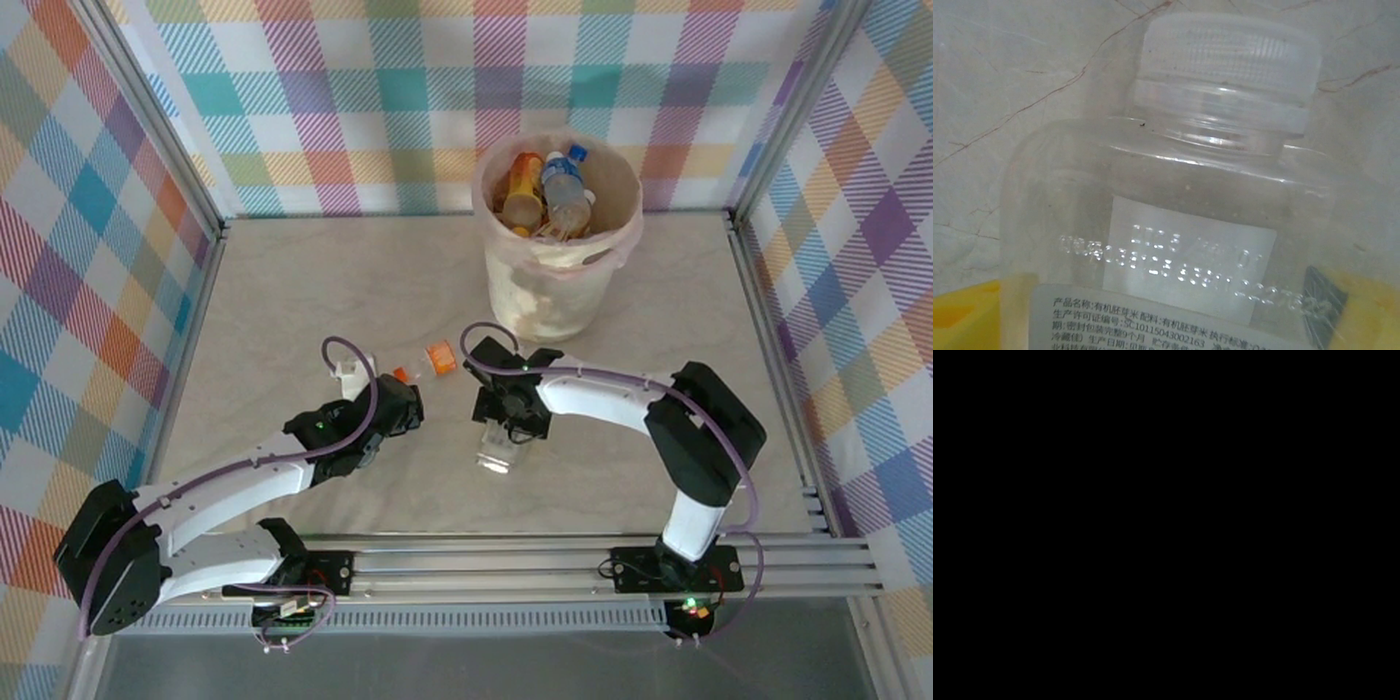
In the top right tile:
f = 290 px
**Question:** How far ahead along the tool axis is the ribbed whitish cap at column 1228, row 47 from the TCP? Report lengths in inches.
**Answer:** 1.1 in

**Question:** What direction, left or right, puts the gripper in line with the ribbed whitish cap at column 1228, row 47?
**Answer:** right

